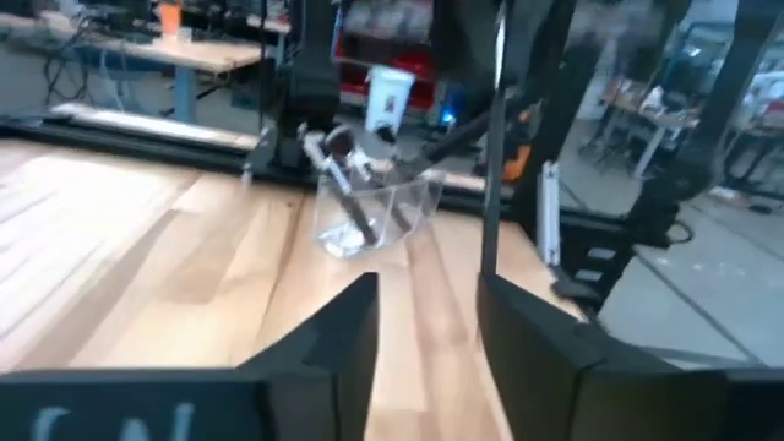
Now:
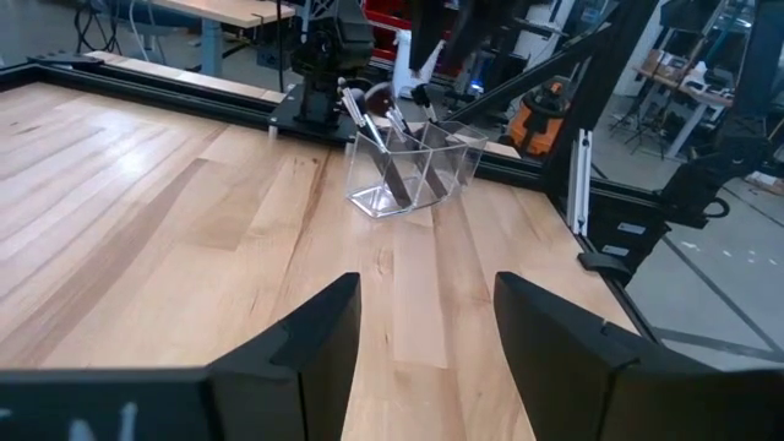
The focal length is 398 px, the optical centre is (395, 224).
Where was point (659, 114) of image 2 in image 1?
[623, 137]
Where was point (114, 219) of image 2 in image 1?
[83, 279]
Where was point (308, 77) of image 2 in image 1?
[279, 123]
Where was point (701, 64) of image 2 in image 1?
[657, 89]
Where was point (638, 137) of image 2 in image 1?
[605, 159]
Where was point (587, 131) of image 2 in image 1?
[551, 163]
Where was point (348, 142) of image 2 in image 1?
[319, 184]
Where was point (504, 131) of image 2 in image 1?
[478, 160]
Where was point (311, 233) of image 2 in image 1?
[287, 280]
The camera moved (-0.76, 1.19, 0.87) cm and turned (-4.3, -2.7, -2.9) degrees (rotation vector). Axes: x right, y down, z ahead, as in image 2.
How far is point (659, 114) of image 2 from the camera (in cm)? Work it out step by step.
In image 1: (623, 137)
Lens distortion: small
With the camera's turn undone = (623, 137) rotated by (4.3, 2.7, 2.9) degrees = (658, 115)
Disparity in x = 658 − 659 = -1 px, too small to triangulate
Estimated depth ≈ 430.1 cm
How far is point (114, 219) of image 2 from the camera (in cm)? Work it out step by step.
In image 1: (83, 279)
Lens distortion: small
With the camera's turn undone = (83, 279) rotated by (4.3, 2.7, 2.9) degrees = (112, 233)
Disparity in y = 233 − 219 = 14 px
Pixels from centre = 233 − 224 = 9 px
Depth = (focal length × move down − pixels from centre × move ahead) / disparity = (398 × 1.19 − 9 × 0.87) / 14 = (473.62 − 7.83) / 14 = 465.79 / 14 = 33.3 cm
